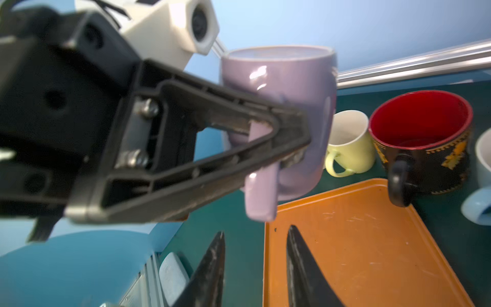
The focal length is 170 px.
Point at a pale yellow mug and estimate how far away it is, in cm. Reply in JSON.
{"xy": [350, 143], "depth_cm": 28.9}
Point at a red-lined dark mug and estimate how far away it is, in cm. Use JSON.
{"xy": [425, 148], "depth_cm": 21.1}
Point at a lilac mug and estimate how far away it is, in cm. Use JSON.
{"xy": [287, 92], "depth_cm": 8.1}
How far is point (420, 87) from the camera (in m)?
0.38
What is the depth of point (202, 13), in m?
0.12
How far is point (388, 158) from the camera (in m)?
0.26
